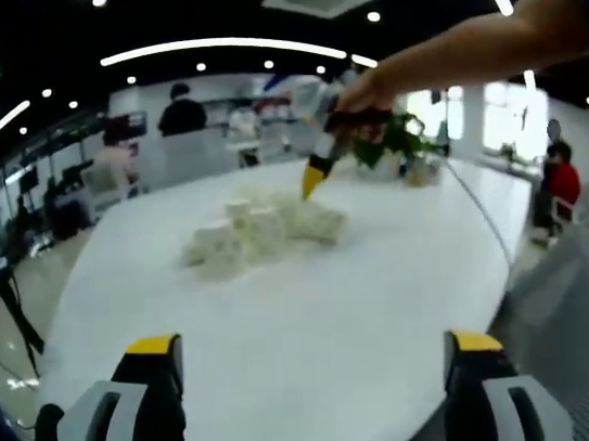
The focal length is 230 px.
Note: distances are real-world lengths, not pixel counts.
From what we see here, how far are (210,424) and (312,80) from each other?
0.442 m

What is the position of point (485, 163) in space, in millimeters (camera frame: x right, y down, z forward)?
(2519, -833, 2237)

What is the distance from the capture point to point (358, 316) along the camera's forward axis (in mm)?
247

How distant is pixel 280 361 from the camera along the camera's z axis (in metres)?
0.199

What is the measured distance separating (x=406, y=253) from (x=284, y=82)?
19.258ft

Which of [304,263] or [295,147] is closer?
[304,263]

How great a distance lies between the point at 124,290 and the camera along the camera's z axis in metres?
0.303

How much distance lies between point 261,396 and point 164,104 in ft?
17.693

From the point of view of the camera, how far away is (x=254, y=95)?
15.803 ft

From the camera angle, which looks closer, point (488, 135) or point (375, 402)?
point (375, 402)

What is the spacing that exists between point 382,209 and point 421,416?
0.496 metres

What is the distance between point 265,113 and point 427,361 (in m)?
5.608

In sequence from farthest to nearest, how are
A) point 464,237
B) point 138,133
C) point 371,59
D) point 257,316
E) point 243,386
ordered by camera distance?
1. point 371,59
2. point 138,133
3. point 464,237
4. point 257,316
5. point 243,386

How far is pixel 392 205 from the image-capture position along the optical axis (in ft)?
1.926

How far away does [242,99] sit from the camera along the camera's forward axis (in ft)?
15.453

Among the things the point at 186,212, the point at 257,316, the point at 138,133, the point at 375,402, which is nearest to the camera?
the point at 375,402

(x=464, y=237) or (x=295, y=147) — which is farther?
(x=295, y=147)

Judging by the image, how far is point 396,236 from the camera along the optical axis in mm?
422

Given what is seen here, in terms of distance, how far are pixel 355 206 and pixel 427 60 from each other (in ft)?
1.379

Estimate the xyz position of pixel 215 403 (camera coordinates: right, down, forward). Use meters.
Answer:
(-0.075, 0.163, 0.151)

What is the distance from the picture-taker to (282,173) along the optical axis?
1023mm

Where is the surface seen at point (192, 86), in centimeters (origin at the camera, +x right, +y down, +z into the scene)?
(-225.5, -297.6, 409.3)

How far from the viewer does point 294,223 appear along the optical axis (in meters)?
0.419
